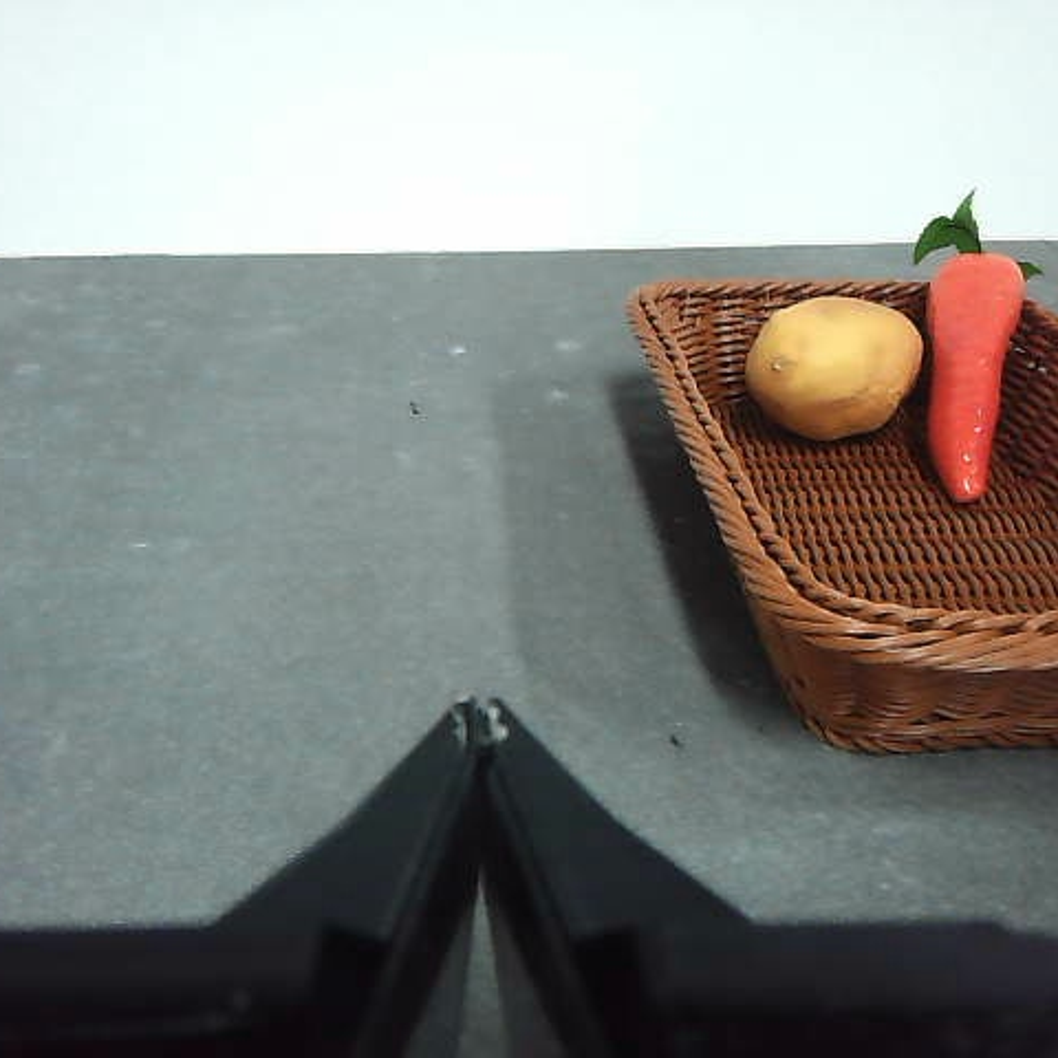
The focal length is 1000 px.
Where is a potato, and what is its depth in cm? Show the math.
Pixel: (832, 362)
Edges: (755, 341), (908, 392)
Size in the image = sqrt((908 - 755)^2 + (392 - 341)^2) = 161 px
Actual size ≈ 6.9 cm
Distance = focal length * actual size / size in the image = 1000 * 6.9 / 161 = 42.9 cm
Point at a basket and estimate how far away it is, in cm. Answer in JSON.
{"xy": [931, 622], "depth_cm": 25.4}
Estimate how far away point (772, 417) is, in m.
0.435
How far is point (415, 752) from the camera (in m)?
0.113
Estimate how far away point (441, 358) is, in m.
0.559
